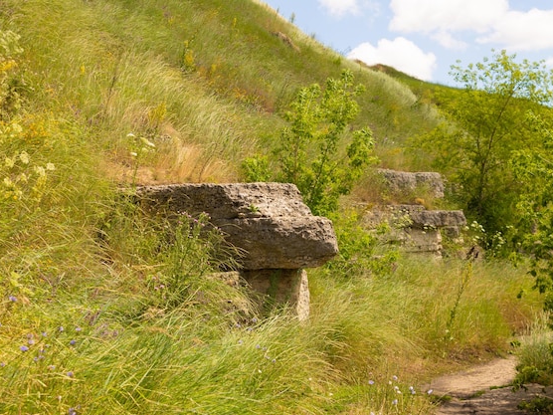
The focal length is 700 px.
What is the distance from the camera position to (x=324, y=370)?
221 inches

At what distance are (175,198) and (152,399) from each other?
311 cm

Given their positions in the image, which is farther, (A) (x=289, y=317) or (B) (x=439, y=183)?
(B) (x=439, y=183)

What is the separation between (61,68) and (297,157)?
2.85 metres

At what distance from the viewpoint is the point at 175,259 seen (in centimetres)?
546

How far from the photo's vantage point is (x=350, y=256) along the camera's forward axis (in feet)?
26.8

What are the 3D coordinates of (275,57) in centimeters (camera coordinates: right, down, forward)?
(-4, -398, 1866)

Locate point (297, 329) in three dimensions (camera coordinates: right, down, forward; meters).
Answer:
(0.17, 1.00, 5.76)

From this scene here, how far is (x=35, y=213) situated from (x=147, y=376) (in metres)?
1.58

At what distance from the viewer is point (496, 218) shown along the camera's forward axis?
14.3m

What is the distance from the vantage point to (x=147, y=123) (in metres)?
7.71

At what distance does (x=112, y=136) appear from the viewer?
693 cm

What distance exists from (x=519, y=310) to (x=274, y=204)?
5.17 meters

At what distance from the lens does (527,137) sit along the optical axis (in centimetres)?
1406

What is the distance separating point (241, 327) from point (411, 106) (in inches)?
689

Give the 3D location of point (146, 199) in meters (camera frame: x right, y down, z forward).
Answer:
(-1.13, -0.07, 6.11)

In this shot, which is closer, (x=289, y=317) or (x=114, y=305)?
(x=114, y=305)

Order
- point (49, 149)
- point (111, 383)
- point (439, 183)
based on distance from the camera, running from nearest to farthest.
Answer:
point (111, 383) → point (49, 149) → point (439, 183)

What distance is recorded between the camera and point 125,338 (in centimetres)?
385

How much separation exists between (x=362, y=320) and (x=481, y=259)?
250 inches

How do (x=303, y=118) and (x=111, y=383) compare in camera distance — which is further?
(x=303, y=118)

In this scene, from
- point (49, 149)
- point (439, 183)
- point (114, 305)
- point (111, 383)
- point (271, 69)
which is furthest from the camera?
point (271, 69)

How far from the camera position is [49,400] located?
2948 mm
